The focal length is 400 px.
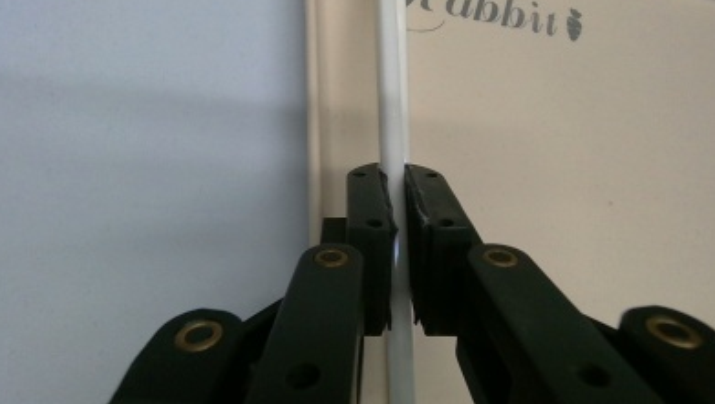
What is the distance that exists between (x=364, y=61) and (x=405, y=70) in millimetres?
15

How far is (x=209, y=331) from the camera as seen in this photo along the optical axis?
6.1cm

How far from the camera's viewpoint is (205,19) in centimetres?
12.8

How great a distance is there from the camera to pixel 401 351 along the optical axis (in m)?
0.098

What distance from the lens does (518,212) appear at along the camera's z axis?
13.9 centimetres

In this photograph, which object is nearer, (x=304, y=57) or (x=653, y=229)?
(x=304, y=57)

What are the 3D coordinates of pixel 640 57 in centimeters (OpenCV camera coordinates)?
(13.8, -7.0, 18.8)

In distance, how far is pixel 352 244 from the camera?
3.15 inches

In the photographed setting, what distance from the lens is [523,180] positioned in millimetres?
144

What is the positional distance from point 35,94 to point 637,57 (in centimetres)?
23.9

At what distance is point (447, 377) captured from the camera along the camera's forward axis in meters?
0.112

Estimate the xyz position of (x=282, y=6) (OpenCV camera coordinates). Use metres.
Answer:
(-0.026, -0.068, 0.138)

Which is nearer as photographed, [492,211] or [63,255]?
[63,255]

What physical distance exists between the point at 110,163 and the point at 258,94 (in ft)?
0.152

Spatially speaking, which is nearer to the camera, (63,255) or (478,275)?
(478,275)

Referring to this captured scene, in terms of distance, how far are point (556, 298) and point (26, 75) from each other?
0.451ft

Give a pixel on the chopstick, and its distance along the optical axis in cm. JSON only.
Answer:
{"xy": [392, 90], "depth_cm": 12.2}

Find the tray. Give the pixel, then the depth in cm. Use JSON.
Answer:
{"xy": [571, 163], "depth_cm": 15.4}

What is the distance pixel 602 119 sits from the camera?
6.56 inches
